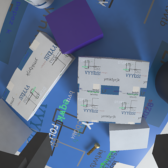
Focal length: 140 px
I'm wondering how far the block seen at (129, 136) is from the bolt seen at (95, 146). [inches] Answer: ~3.0 in.
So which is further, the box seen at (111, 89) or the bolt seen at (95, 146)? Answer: The bolt.
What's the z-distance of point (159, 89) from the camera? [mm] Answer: ~195 mm.
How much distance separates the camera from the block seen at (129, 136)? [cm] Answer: ~20.1 cm.
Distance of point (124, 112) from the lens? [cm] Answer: ~19.1 cm.
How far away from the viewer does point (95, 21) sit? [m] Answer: ~0.156 m.
